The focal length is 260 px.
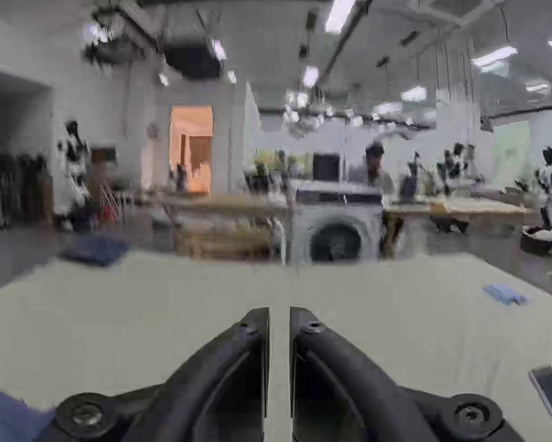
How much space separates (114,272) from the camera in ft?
2.791

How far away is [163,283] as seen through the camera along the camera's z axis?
0.855 meters

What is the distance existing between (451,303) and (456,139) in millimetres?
6797

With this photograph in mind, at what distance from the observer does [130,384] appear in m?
0.402

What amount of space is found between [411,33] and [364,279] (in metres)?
8.498

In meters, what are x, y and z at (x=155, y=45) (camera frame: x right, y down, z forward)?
(-2.804, -3.941, 4.630)

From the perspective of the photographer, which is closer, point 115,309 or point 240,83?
point 115,309

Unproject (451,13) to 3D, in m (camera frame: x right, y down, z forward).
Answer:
(2.484, -2.803, 2.270)

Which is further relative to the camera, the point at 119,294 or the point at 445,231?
the point at 445,231

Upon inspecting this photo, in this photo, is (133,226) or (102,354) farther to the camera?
(133,226)

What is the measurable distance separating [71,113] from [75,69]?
0.941 metres

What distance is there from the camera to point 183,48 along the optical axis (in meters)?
4.360

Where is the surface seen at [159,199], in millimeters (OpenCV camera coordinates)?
(-793, -132, 1662)

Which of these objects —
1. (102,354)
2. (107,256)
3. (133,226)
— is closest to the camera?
(102,354)

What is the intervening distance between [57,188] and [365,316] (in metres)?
5.311

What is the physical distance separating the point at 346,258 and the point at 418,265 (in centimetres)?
66.0

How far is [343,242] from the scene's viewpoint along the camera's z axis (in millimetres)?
1696

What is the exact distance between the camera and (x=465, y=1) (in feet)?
6.212

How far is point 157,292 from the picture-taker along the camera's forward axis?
0.784 m

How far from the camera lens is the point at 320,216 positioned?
1615 millimetres

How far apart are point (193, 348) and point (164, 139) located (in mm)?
6639

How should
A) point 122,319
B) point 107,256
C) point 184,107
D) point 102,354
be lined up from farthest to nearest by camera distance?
point 184,107
point 107,256
point 122,319
point 102,354

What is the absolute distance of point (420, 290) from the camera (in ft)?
2.804
